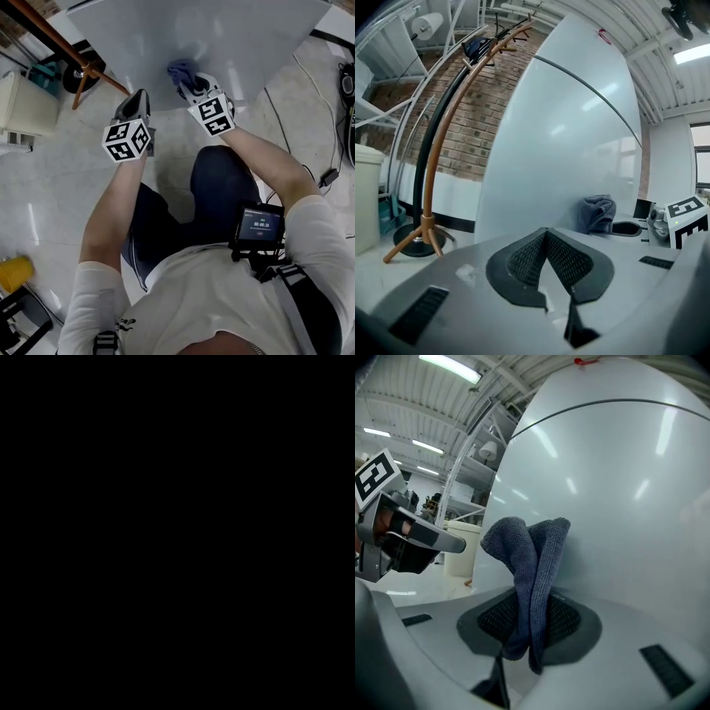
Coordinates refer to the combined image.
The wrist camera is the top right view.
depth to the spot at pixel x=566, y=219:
17.5 centimeters
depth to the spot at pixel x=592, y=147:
18.5 centimeters
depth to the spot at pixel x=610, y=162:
20.8 centimeters
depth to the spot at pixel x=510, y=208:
14.1 centimeters
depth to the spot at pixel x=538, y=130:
14.9 centimeters
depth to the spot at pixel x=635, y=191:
28.5 centimeters
